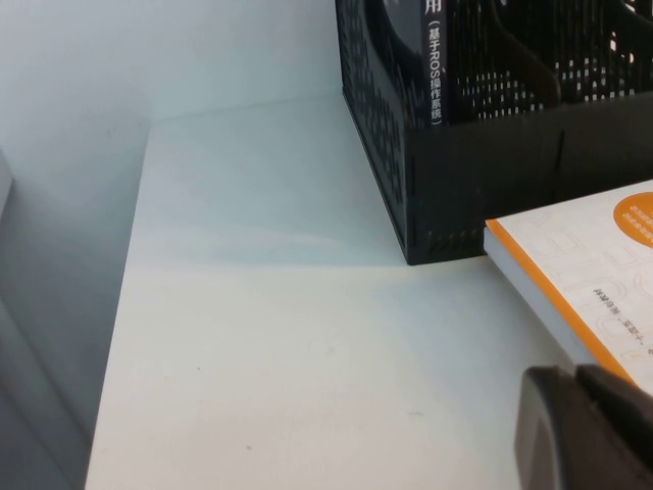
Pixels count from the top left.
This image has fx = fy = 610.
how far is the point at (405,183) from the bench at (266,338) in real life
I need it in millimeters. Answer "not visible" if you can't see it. 115 mm.
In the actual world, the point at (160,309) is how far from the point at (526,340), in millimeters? 211 mm.
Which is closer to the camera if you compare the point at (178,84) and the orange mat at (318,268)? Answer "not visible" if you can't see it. not visible
